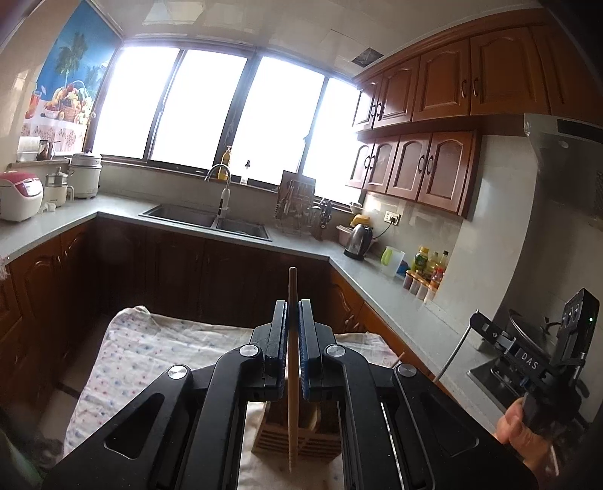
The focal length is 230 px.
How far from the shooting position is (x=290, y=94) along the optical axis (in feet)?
5.615

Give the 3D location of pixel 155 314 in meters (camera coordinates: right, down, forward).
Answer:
(-0.341, 0.171, 0.503)

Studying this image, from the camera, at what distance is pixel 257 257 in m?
1.273

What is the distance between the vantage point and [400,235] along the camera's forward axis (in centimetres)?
156.5

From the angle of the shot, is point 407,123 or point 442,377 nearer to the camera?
point 442,377

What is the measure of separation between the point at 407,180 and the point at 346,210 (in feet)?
2.758

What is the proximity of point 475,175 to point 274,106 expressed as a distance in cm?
161.7

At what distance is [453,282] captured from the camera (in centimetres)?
84.5

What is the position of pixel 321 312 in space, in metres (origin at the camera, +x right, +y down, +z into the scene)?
(0.185, 0.382, 1.319)

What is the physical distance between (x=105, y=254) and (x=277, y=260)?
1.052 metres

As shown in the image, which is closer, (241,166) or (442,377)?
(442,377)

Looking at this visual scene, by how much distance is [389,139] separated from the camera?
53.98 inches

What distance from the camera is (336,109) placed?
6.023 feet

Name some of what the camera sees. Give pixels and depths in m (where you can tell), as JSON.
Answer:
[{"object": "wooden chopstick", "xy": [292, 384]}, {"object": "cloth", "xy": [150, 346], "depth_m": 0.422}, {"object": "wooden holder", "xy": [323, 437], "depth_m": 0.242}, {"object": "thin metal rod", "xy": [453, 352]}]

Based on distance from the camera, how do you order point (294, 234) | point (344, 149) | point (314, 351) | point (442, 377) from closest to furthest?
point (314, 351), point (442, 377), point (294, 234), point (344, 149)

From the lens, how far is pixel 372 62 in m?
1.309

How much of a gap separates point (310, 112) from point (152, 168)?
4.580 feet

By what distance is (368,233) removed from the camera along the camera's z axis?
1.405 metres
